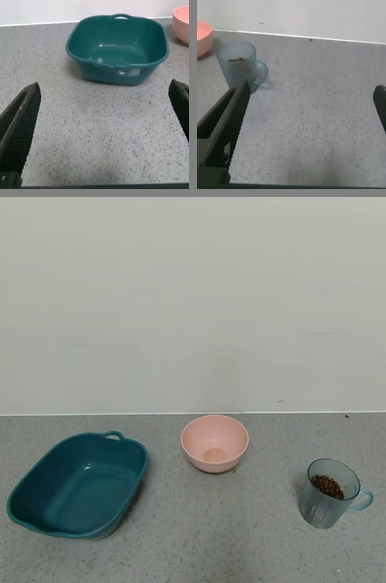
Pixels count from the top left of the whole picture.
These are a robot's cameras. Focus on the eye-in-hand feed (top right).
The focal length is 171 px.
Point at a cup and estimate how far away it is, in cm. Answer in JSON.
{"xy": [238, 64], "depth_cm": 35.0}
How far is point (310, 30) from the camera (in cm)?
64.0
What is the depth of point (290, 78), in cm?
48.2
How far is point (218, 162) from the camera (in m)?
0.076
